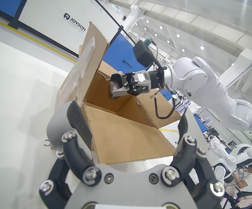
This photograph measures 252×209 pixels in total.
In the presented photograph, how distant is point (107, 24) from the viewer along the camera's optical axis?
212.5 cm

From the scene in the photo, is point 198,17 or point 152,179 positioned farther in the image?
point 198,17

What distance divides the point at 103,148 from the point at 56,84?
41.6 cm

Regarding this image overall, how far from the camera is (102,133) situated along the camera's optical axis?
17.6 cm

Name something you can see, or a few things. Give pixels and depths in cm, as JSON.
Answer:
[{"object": "box", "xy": [120, 137], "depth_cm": 19.7}]

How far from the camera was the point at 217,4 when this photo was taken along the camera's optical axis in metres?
3.508

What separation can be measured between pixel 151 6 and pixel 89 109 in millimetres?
7901

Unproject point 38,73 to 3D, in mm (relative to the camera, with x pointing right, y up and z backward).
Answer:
(-342, 121, -414)

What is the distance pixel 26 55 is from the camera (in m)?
0.431

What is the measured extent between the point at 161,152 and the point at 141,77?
213mm

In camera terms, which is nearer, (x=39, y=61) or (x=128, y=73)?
(x=128, y=73)

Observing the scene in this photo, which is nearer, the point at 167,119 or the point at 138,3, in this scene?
the point at 167,119

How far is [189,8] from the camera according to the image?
14.530 feet

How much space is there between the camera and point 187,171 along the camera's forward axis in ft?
0.204

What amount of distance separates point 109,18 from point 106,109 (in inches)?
90.89

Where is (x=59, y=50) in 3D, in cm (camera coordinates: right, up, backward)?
(-133.1, 107.1, -210.0)

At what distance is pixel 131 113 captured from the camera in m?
0.521

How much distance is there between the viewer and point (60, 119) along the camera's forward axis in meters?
0.086
